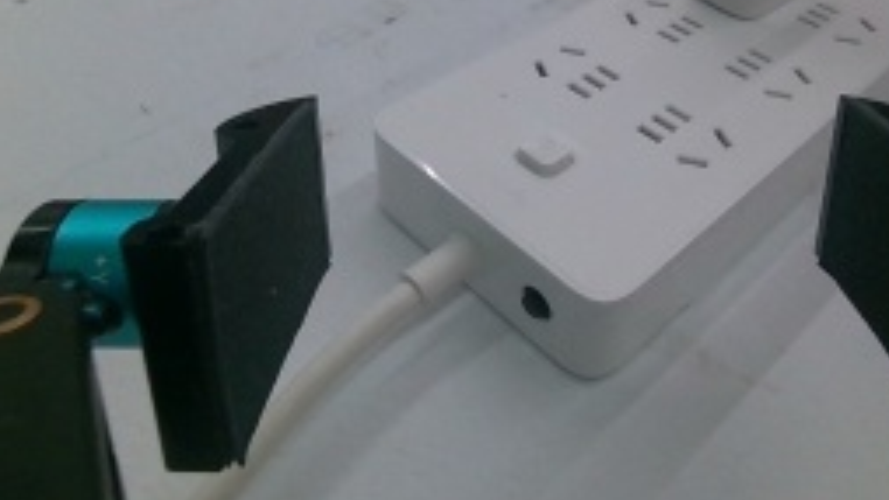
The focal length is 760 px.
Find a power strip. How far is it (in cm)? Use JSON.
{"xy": [614, 152], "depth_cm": 19.7}
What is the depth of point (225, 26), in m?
0.291
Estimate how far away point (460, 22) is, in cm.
29.8
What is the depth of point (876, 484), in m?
0.162
